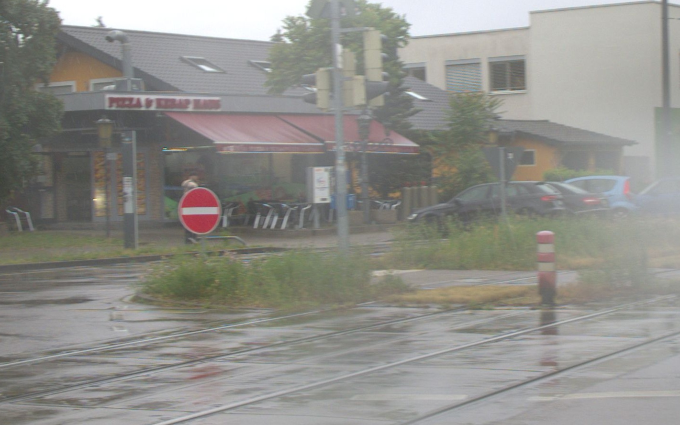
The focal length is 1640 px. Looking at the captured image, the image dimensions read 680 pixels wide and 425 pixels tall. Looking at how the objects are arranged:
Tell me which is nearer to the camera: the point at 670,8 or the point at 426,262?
the point at 426,262

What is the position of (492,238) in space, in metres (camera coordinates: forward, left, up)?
(26.89, -2.50, -0.41)

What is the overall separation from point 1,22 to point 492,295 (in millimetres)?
22156

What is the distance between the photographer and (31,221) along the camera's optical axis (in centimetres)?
4528

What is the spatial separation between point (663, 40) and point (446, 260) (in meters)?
51.5

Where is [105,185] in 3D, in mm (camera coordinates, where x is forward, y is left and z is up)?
(57347, 8173, 946)

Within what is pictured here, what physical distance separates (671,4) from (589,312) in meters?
57.9

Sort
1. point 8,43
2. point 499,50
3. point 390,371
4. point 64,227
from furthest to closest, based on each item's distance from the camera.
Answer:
1. point 499,50
2. point 64,227
3. point 8,43
4. point 390,371

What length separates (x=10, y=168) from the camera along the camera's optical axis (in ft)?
136

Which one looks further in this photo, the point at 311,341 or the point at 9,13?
the point at 9,13

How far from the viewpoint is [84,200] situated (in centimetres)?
5468

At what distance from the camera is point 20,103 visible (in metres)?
39.4

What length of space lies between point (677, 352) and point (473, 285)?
24.8 ft

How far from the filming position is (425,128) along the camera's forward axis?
54632 millimetres

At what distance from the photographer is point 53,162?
4118cm

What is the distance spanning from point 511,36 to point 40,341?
65.6m

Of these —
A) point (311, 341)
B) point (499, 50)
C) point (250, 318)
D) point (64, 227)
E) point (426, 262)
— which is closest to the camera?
point (311, 341)

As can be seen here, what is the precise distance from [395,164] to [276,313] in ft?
120

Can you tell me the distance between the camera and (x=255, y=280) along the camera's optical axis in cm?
1933

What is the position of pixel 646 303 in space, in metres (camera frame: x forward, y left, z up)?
(19.78, -3.70, -1.09)

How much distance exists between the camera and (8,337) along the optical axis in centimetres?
1564

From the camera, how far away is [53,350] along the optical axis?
14.9m

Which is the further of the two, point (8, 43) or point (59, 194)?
point (59, 194)
